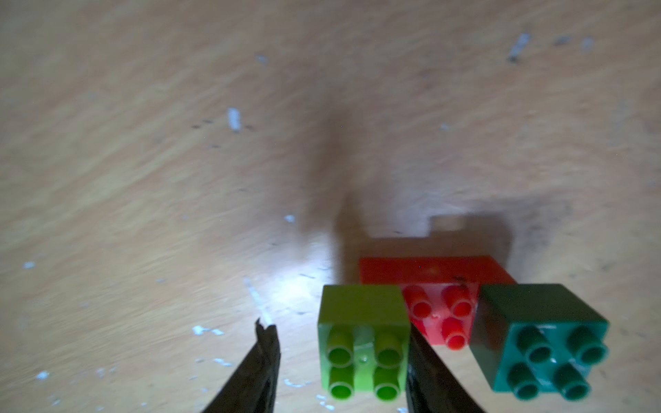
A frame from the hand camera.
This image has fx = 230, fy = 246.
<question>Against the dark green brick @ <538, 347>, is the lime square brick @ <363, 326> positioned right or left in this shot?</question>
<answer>left</answer>
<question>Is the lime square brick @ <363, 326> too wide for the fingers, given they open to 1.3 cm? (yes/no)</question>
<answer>yes</answer>
